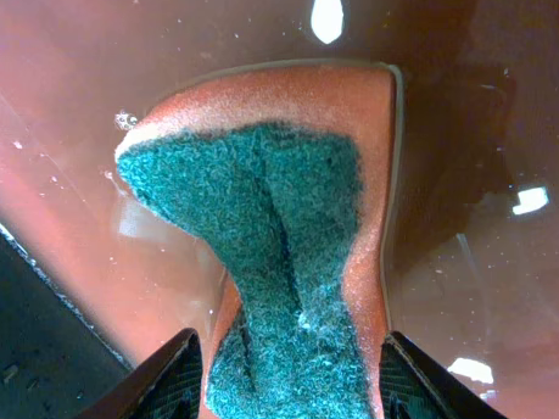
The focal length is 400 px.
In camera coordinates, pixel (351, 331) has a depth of 8.9 cm.
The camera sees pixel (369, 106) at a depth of 6.9 cm.
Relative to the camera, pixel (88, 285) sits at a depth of 13.5 cm.
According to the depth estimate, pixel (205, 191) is 7.2 cm from the camera.
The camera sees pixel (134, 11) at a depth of 8.3 cm.
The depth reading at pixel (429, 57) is 7.5 cm.
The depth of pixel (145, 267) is 12.4 cm.
